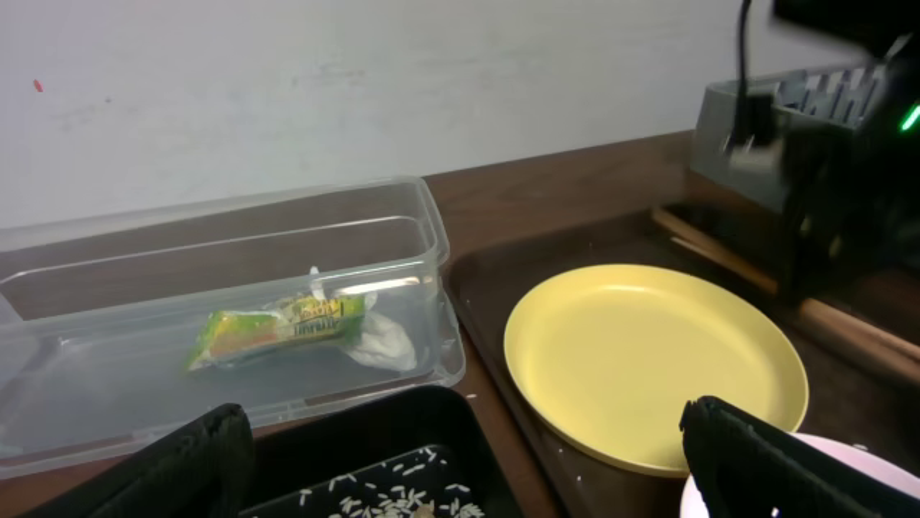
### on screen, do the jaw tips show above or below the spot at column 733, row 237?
The jaw tips appear below the spot at column 733, row 237 in the image.

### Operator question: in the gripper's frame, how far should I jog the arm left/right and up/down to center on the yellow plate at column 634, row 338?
The gripper should go 12.4 centimetres right and 12.8 centimetres down.

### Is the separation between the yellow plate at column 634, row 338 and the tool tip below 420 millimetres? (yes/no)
Yes

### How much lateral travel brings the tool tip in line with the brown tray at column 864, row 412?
It's 24.0 centimetres right.

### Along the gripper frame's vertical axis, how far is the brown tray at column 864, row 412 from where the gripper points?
In the gripper's frame, the vertical correction needed to align with the brown tray at column 864, row 412 is 13.1 centimetres down.

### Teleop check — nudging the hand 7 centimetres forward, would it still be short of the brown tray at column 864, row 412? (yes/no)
Yes

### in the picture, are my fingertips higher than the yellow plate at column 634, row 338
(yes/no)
No.

